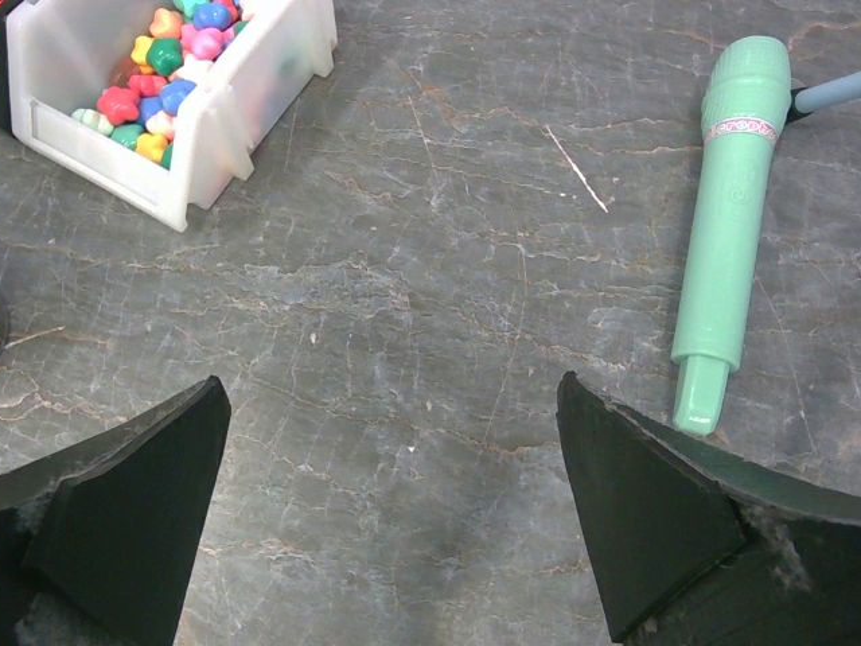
- left/right distance from the fingertips to the candies near <159, 69>
Answer in cm. Format: JSON Use signs: + is left.
- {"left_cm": 14}
- Camera distance of the candies near <159, 69>, in cm? Format: JSON
- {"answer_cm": 35}
- Along the approach axis only, how far from the fingertips to the white bin near <233, 121>, in cm? Format: JSON
- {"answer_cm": 19}
- Which side of the fingers is the white bin near <233, 121> on, and how far over, in cm? Format: JSON Count left as positive.
- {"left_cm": 8}
